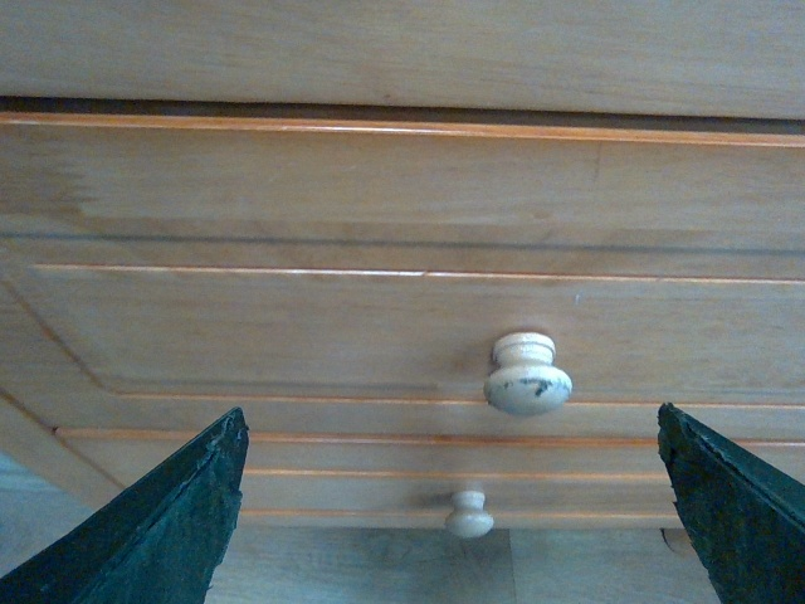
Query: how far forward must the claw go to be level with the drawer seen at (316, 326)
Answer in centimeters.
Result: 4.6
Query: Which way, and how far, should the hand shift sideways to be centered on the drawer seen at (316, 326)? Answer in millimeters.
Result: 33 to the left
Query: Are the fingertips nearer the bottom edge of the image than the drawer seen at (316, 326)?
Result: yes
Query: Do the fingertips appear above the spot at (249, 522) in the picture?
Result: yes
